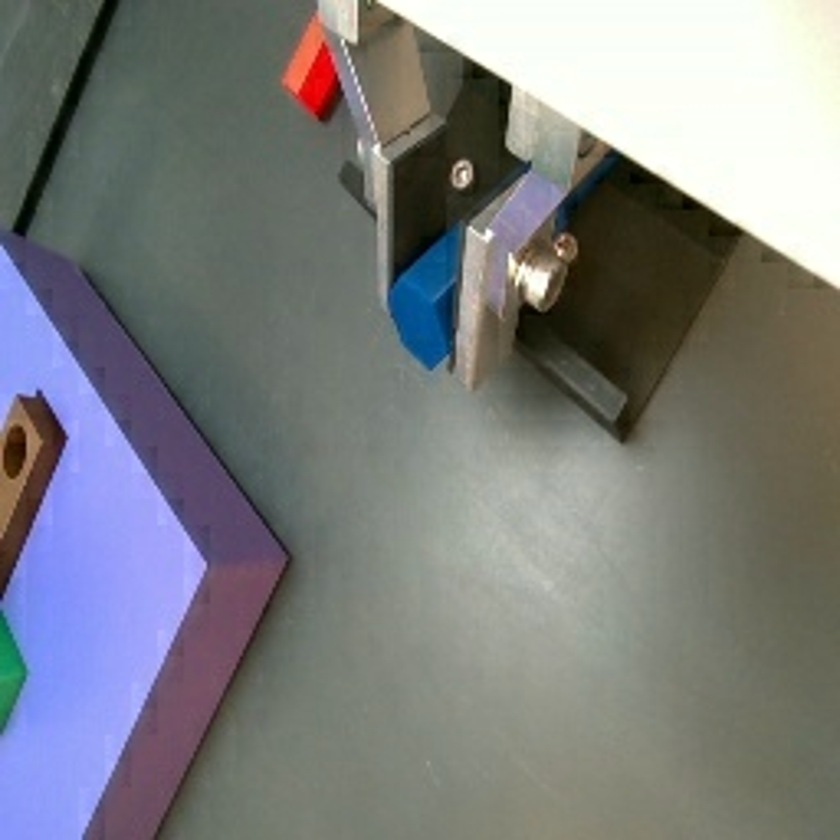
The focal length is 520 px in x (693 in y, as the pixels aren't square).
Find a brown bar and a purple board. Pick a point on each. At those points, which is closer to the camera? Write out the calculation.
Brown bar: at (34, 438), depth ≈ 23.5 cm
Purple board: at (146, 575), depth ≈ 21.0 cm
Comparison: 21.0 < 23.5
Closer to the camera: purple board
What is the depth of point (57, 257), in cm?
32.0
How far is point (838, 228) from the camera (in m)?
0.058
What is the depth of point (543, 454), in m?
0.200
